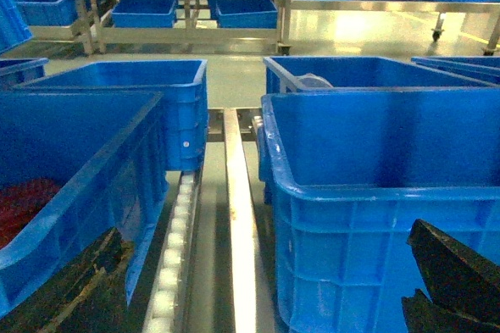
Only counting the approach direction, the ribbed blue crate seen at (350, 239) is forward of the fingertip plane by 10 cm.
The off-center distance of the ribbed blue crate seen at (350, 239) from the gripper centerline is 7 cm to the right.
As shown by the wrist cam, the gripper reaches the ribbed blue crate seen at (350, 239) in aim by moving down.
